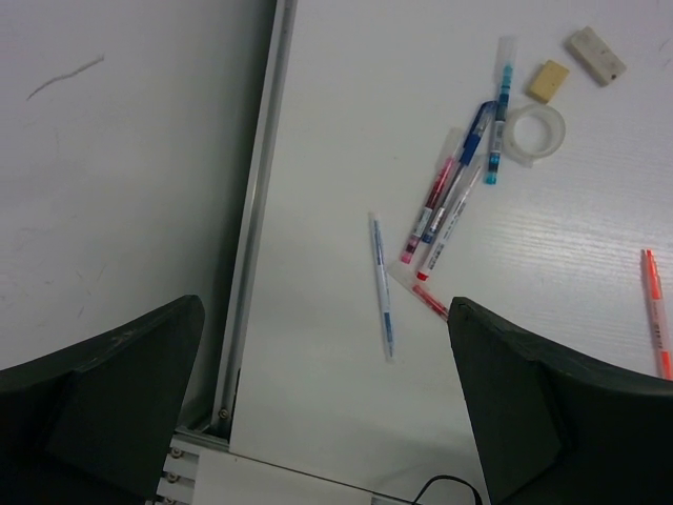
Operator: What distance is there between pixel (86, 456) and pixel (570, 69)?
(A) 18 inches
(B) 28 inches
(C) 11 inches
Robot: A
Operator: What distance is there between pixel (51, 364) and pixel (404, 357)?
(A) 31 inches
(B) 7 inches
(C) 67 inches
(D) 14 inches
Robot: D
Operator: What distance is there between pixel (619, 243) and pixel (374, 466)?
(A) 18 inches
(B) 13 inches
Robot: B
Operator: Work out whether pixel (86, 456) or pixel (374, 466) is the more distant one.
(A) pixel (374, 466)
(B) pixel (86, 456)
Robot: A
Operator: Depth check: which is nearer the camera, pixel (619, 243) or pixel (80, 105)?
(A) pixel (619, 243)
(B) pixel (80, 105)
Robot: B
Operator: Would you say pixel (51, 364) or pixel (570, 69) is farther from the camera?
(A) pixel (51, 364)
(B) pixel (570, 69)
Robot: B
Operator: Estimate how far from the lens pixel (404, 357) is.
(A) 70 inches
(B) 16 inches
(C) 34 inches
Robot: B
